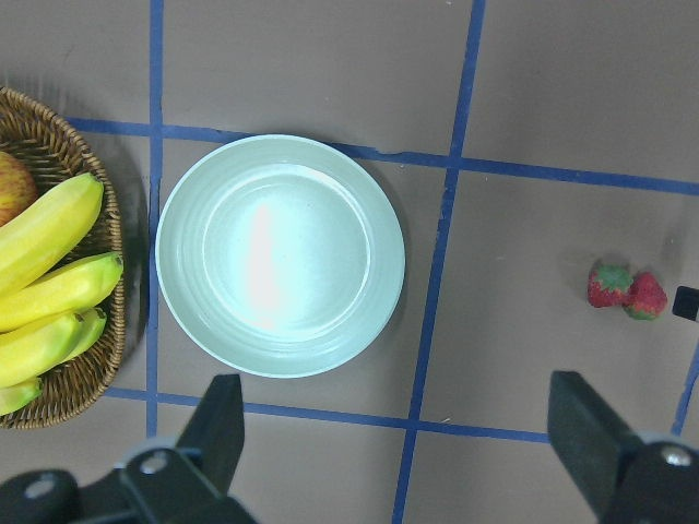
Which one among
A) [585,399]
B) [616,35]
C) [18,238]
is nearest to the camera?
[585,399]

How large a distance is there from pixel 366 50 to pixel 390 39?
2.0 cm

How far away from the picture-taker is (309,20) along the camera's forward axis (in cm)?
38.3

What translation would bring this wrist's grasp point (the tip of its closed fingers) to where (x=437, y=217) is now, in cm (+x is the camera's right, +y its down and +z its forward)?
(5.3, -7.4, 25.9)

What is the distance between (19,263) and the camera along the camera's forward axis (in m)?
0.350

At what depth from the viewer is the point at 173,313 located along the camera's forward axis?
0.415 m

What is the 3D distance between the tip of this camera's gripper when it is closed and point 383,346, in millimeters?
292

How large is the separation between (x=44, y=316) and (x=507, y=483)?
1.389 feet

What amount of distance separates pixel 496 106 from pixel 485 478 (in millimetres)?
337

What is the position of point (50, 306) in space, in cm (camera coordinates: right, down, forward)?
(-22.5, 3.4, 37.3)

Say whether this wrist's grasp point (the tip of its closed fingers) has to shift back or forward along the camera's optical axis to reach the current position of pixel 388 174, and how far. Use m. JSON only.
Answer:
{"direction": "forward", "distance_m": 0.251}

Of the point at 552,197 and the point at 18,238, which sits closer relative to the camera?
the point at 18,238

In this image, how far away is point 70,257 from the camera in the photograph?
403 millimetres

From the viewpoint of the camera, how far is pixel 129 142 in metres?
0.408

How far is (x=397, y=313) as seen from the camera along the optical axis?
1.446 feet

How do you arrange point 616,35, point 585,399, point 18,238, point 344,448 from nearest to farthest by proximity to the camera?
1. point 585,399
2. point 18,238
3. point 616,35
4. point 344,448

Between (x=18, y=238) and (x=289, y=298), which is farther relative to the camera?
(x=289, y=298)

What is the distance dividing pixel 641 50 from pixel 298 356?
0.360m

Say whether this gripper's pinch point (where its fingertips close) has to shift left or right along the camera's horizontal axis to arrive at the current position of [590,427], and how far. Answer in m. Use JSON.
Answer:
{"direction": "right", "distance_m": 0.042}

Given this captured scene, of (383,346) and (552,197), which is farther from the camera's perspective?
(383,346)

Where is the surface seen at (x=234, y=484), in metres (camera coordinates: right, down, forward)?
(-0.118, 0.214, 0.488)

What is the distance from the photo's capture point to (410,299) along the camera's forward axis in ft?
1.435

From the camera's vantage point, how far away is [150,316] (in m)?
0.446

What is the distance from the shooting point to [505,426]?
0.467 metres

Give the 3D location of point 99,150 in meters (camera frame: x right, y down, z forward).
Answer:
(-0.208, -0.089, 0.410)

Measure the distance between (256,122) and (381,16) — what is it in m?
0.124

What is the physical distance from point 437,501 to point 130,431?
0.297 meters
